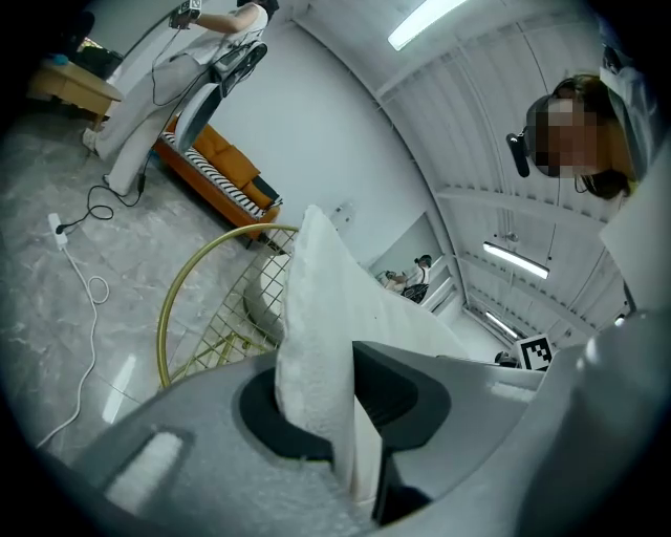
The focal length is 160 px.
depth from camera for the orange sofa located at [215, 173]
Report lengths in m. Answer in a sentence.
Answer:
Seen from the camera, the orange sofa located at [215, 173] lies at a depth of 1.3 m.
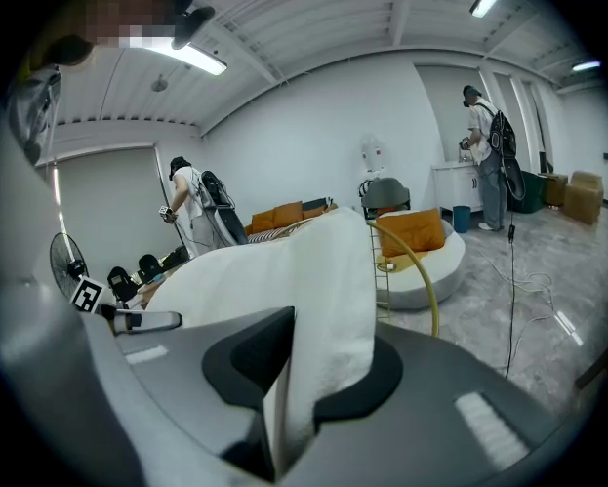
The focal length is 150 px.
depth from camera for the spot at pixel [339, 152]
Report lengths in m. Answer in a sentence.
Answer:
Seen from the camera, the spot at pixel [339, 152] lies at a depth of 2.0 m.
